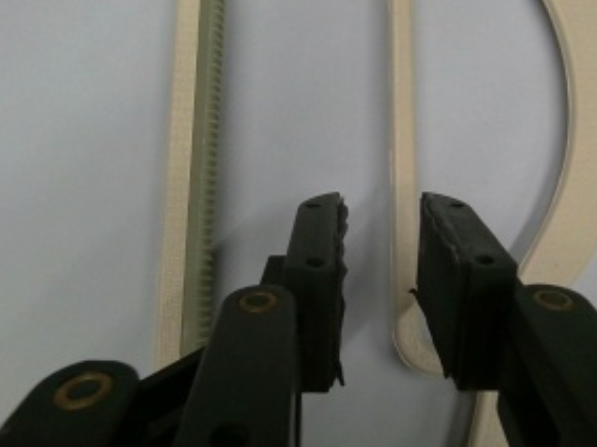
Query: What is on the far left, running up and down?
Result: It is a long, straight beige bar with a row of small ridges along its greenish side.
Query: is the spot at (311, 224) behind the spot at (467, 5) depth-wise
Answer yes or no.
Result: No.
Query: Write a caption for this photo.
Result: A black two-jaw gripper reaches over pale beige pieces on a light grey surface.
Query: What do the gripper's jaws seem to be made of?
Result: Black plastic or rubber-like material
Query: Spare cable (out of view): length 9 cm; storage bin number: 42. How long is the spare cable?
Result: The spare cable is 9 cm long.
